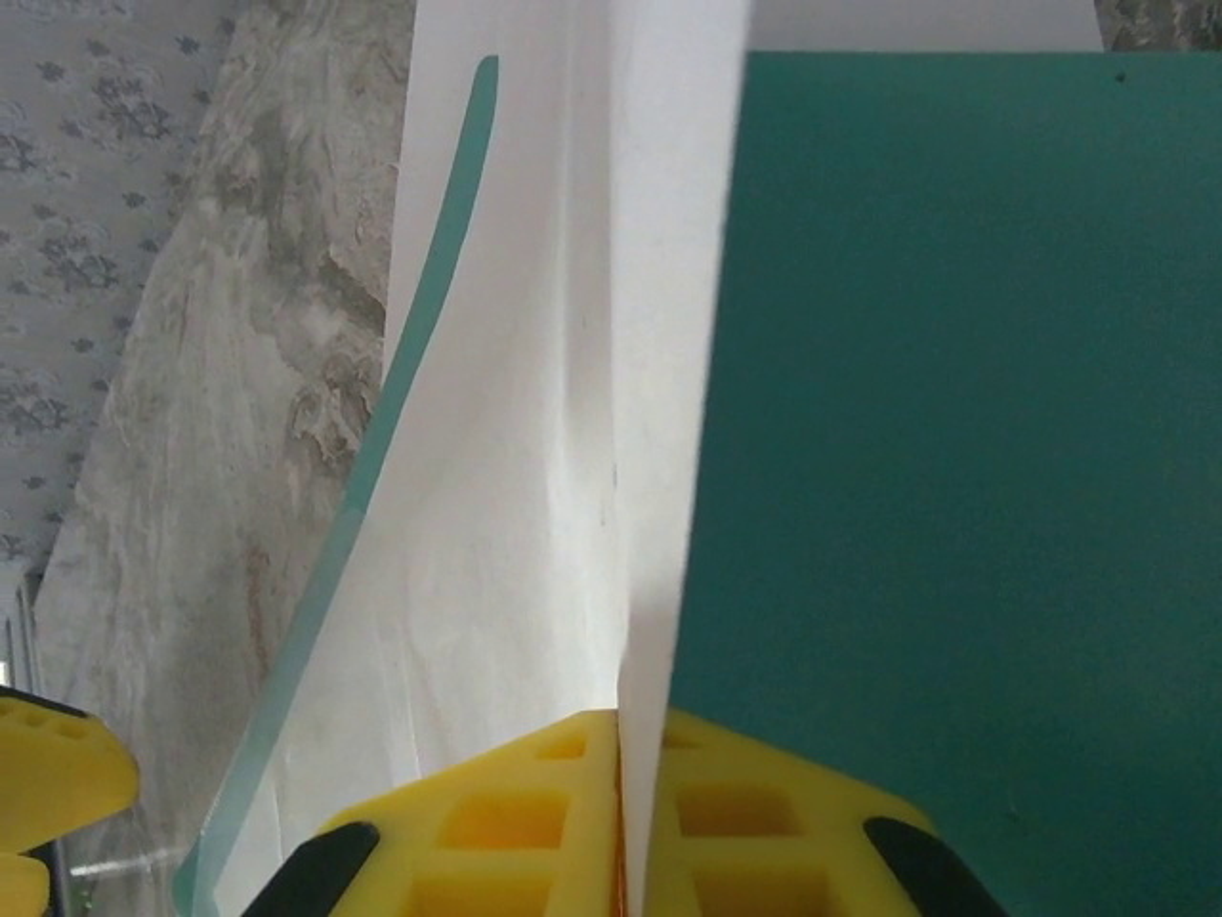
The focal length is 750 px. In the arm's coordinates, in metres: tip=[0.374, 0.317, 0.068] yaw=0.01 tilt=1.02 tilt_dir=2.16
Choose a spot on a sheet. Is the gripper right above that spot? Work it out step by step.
Sheet: pixel (518, 480)
Spot straight below the gripper: (794, 737)
Error right in the picture ≈ -0.071 m
Error up in the picture ≈ 0.062 m
Picture right, in the arm's axes = (cos(yaw), sin(yaw)) = (cos(0.01), sin(0.01)) = (1.000, 0.010)
Picture up, in the arm's axes = (-sin(yaw), cos(yaw)) = (-0.010, 1.000)
Move = error right × picture right + error up × picture up = -0.071 × (1.000, 0.010) + 0.062 × (-0.010, 1.000) = (-0.072, 0.061) m
Goal = tip + move = (0.374, 0.317) + (-0.072, 0.061) = (0.302, 0.378) m
Length of the move = √((-0.072)² + 0.061²) = 0.094 m
Lined up (within 0.02 m)? 0.094 ≥ 0.02, so no
